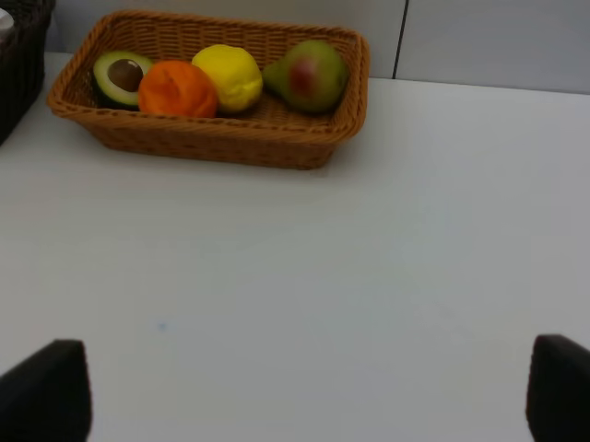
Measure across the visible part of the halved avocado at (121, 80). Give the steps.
True size ≈ 4.6 cm
Edge pixels: (93, 71), (138, 86)
Apparent size = √((138 - 93)² + (86 - 71)²) = 47 px
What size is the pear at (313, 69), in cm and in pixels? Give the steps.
True size ≈ 7.0 cm
Edge pixels: (288, 102), (331, 46)
Apparent size = √((331 - 288)² + (102 - 46)²) = 71 px
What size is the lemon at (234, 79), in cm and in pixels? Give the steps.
True size ≈ 6.9 cm
Edge pixels: (214, 45), (249, 106)
Apparent size = √((249 - 214)² + (106 - 45)²) = 70 px
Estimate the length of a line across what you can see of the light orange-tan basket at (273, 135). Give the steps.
True size ≈ 28.6 cm
Edge pixels: (58, 76), (366, 102)
Apparent size = √((366 - 58)² + (102 - 76)²) = 309 px
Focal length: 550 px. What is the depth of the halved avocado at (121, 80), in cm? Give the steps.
Depth = focal length × true size / apparent size = 550 × 4.6 / 47 = 53.8 cm
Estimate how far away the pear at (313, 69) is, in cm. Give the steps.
Depth = focal length × true size / apparent size = 550 × 7.0 / 71 = 54.2 cm
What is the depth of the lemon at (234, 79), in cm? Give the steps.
Depth = focal length × true size / apparent size = 550 × 6.9 / 70 = 54.2 cm
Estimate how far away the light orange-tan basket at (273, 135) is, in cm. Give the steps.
Depth = focal length × true size / apparent size = 550 × 28.6 / 309 = 50.9 cm
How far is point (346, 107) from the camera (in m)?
0.53
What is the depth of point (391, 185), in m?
0.52
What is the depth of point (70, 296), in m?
0.43
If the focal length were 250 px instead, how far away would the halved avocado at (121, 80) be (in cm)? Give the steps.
Depth = focal length × true size / apparent size = 250 × 4.6 / 47 = 24.5 cm
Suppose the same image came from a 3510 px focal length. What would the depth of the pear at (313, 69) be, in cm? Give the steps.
Depth = focal length × true size / apparent size = 3510 × 7.0 / 71 = 346.1 cm
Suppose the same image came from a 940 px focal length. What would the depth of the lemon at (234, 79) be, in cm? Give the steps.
Depth = focal length × true size / apparent size = 940 × 6.9 / 70 = 92.7 cm
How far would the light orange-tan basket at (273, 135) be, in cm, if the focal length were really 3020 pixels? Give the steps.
Depth = focal length × true size / apparent size = 3020 × 28.6 / 309 = 279.5 cm
